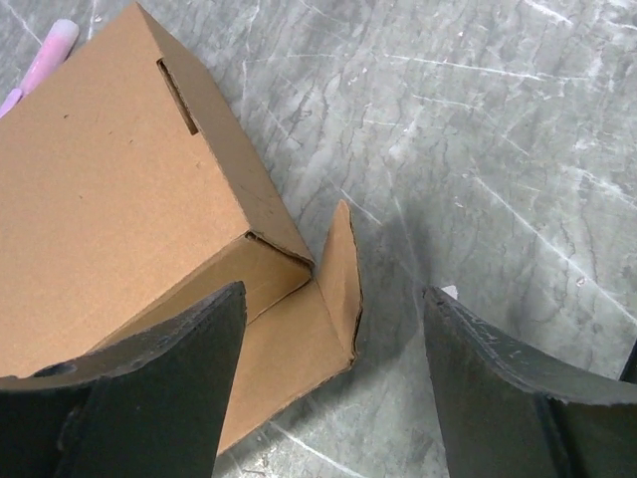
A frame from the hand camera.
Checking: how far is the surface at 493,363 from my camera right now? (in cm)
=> about 7.8 cm
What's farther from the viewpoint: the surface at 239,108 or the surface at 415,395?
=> the surface at 239,108
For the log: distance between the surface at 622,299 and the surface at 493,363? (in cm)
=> about 12.1 cm
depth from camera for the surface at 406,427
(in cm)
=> about 18.1 cm
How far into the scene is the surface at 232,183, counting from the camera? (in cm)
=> about 18.6 cm
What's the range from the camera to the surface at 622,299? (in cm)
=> about 16.1 cm
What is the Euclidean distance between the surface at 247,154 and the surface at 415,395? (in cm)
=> about 15.1 cm
